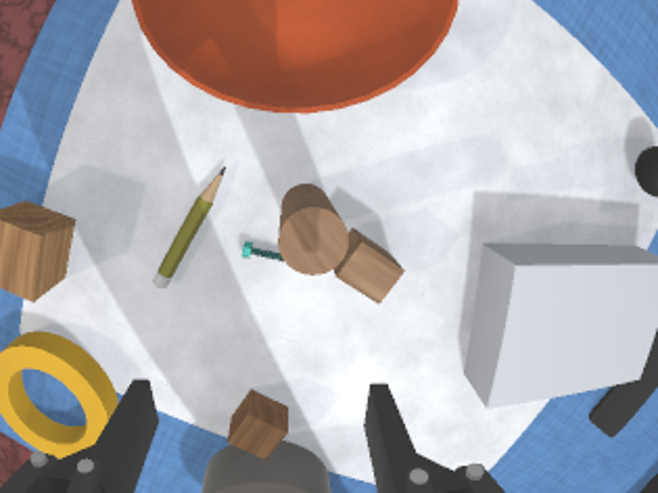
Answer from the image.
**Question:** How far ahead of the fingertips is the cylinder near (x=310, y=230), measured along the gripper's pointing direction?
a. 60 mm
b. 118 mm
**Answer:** a. 60 mm

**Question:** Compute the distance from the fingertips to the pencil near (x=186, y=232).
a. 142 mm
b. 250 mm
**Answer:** a. 142 mm

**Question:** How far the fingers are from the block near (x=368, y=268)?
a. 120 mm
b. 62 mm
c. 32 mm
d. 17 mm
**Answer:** a. 120 mm

